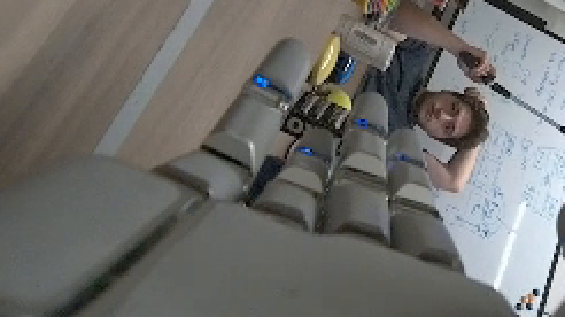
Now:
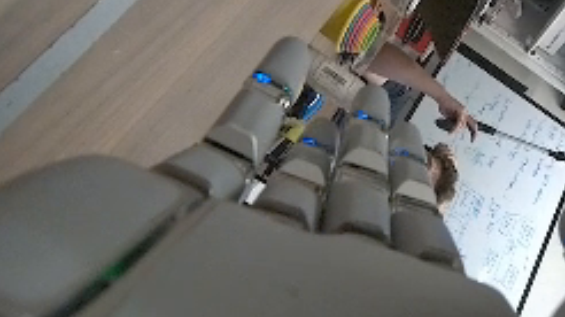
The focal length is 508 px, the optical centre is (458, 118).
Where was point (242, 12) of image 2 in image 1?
out of view
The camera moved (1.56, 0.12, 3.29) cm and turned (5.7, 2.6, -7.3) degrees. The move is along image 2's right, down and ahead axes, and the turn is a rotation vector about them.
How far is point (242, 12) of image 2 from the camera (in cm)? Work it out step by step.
In image 1: out of view, so can't triangulate
Estimated depth ≈ 34.5 cm
